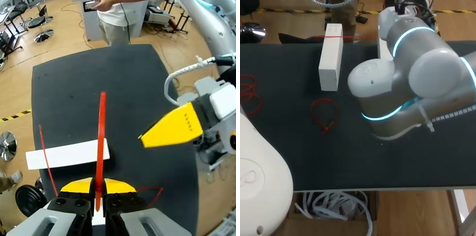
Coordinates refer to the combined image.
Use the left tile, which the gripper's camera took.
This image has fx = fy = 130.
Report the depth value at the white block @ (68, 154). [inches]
The camera is 13.6 inches from the white block @ (68, 154).
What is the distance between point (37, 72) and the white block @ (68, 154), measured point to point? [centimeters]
My estimate is 47.8 centimeters.
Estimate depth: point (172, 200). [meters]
I'd say 0.439 meters.
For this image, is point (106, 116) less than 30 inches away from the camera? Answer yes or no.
Yes.
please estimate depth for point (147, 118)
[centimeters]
Estimated at 51.9 centimeters.
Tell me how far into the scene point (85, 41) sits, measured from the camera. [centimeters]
157.5 centimeters or so.
